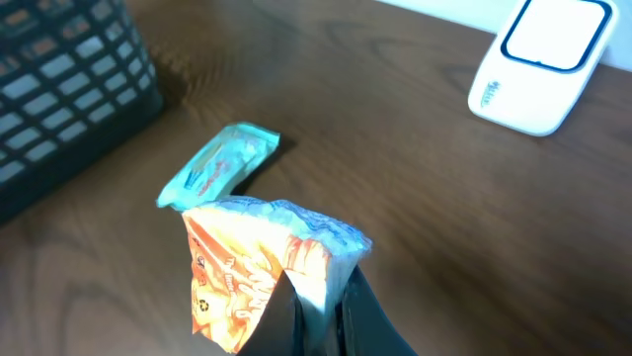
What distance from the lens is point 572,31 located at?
303 mm

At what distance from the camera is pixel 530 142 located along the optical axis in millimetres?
332

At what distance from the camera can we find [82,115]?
35.9 centimetres

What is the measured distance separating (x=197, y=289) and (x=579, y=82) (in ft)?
1.154

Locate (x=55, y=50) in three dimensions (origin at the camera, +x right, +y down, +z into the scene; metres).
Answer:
(-0.249, -0.121, 0.307)

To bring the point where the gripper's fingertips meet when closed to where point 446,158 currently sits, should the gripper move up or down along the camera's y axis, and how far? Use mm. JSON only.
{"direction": "up", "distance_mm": 54}

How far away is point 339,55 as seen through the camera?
45.8cm

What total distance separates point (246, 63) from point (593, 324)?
0.479m

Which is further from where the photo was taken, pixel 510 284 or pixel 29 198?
pixel 29 198

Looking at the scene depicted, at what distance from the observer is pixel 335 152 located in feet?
1.173

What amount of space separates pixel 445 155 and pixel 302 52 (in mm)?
262

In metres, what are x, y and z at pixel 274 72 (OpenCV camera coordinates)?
(-0.055, -0.148, 0.455)

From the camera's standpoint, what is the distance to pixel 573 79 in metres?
0.287

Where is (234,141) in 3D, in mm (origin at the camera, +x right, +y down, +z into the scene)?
(-83, -37, 338)

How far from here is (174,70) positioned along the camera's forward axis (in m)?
0.491

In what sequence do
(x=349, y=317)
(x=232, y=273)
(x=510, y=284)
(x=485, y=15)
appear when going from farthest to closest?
1. (x=485, y=15)
2. (x=510, y=284)
3. (x=232, y=273)
4. (x=349, y=317)

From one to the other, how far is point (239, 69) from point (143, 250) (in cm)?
28.3

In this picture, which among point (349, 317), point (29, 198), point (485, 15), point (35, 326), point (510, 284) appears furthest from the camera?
point (485, 15)

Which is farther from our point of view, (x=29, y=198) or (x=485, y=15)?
(x=485, y=15)

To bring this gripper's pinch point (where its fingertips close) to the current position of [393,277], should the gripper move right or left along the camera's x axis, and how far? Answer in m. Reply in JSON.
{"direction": "right", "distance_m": 0.069}

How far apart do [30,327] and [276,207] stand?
1.088 ft

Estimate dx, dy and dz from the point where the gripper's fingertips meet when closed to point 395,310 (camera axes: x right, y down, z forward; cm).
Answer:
(6.7, 7.3, 16.3)

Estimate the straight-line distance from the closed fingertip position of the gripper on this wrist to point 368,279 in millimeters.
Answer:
193

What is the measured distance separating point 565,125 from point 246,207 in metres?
0.380

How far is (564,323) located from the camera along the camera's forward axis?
9.33 inches

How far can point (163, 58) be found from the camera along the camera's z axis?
0.516 metres

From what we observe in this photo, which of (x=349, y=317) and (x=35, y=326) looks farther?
(x=35, y=326)
